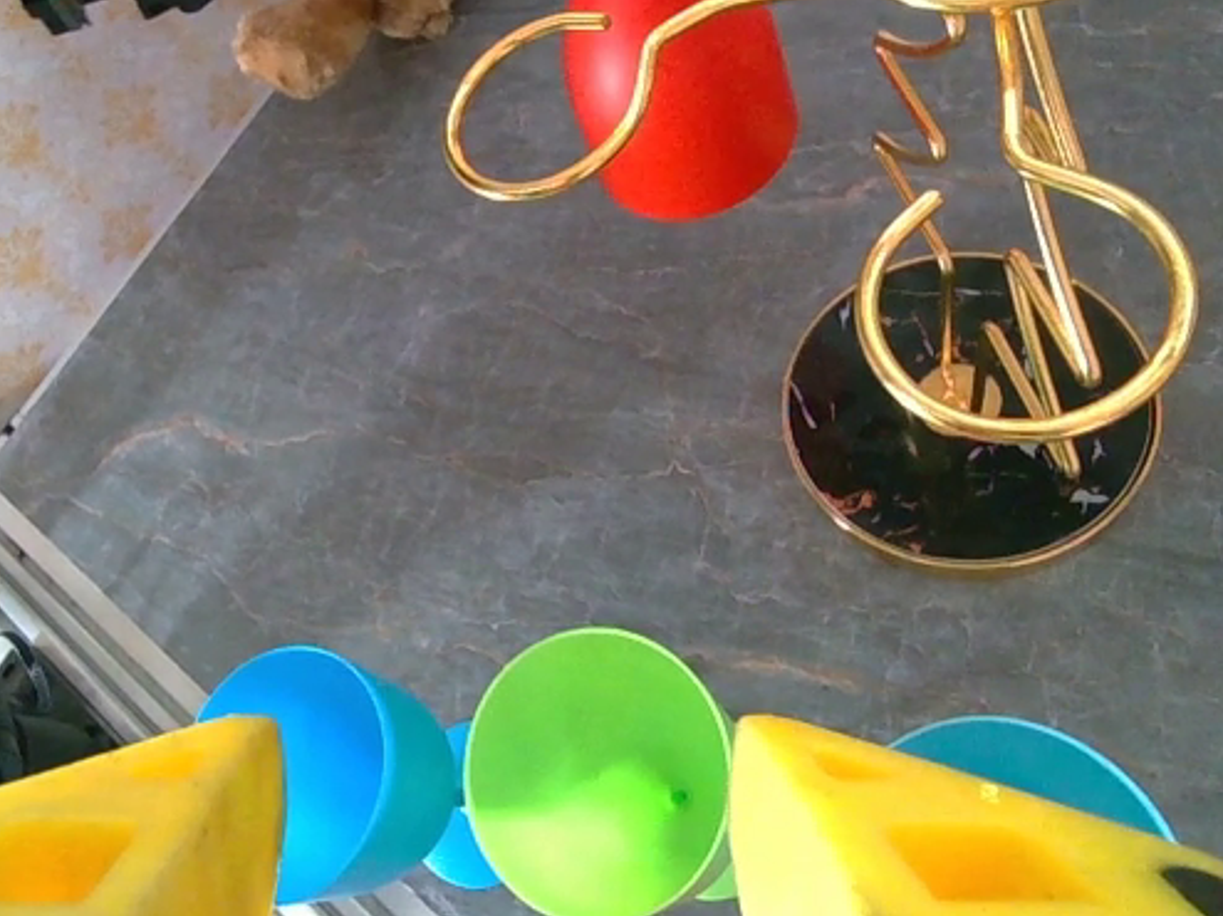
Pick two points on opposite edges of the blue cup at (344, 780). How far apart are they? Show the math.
Physical span ≈ 8.6 cm
Endpoints: (289, 648), (388, 883)
Span in the image = √((388 - 289)² + (883 - 648)²) = 255 px
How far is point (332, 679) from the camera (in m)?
0.36
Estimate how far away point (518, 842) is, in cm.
30.3
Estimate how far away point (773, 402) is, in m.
0.49
